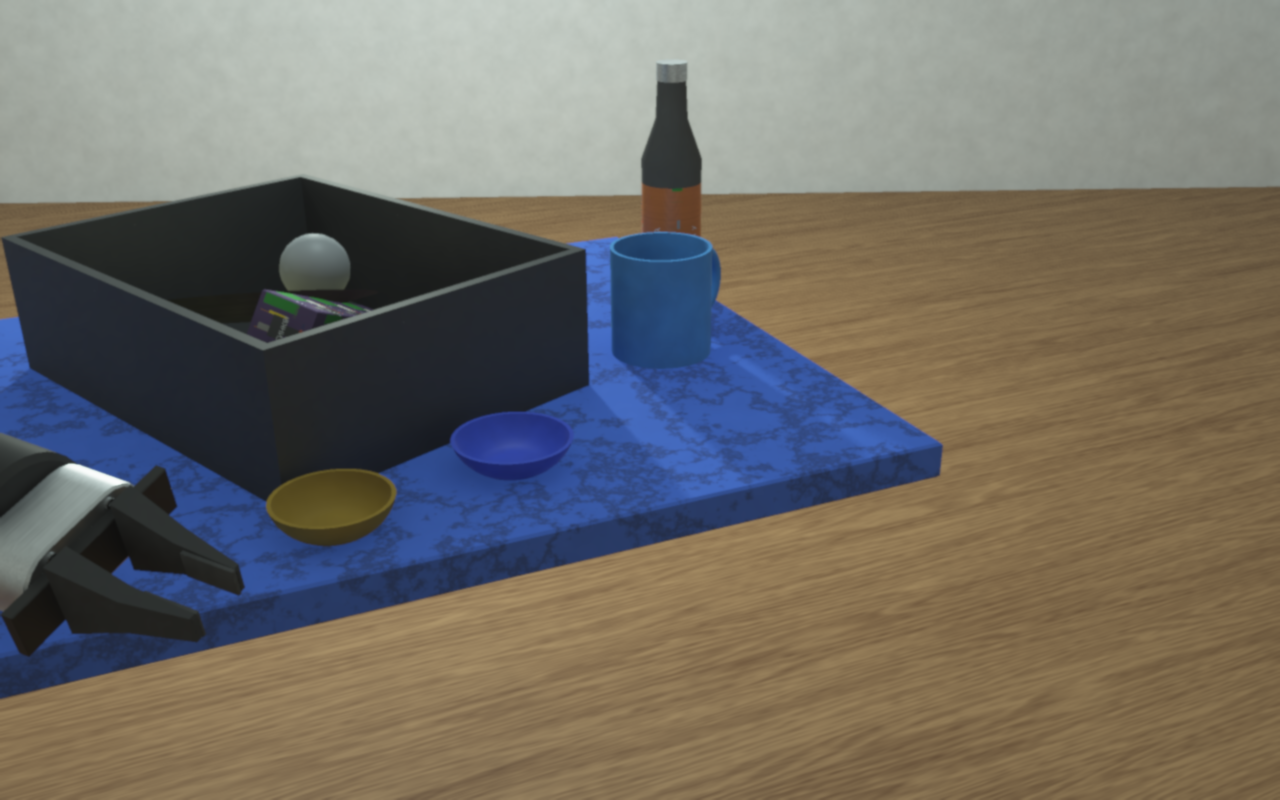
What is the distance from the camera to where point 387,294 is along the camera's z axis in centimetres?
121.3

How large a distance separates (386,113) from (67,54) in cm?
99.1

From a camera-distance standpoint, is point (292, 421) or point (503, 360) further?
point (503, 360)

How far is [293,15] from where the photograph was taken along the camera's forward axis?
386.7cm

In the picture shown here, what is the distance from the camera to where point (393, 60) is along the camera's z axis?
3.929 m

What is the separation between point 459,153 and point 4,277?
139.8cm

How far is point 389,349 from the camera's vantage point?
0.893 meters

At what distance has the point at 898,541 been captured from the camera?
2042mm

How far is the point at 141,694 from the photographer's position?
168.3 cm

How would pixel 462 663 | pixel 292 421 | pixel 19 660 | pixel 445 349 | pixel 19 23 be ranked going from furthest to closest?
pixel 19 23
pixel 462 663
pixel 445 349
pixel 292 421
pixel 19 660

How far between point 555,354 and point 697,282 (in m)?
0.146

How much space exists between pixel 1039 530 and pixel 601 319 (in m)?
1.143

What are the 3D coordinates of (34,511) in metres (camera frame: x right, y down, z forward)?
(-0.251, 0.046, 0.518)

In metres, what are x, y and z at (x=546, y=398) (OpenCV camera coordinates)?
(-0.077, -0.001, 1.030)

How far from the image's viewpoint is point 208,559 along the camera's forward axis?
1.696ft

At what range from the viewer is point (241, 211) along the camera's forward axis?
121.4cm

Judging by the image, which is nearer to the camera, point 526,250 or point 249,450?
point 249,450
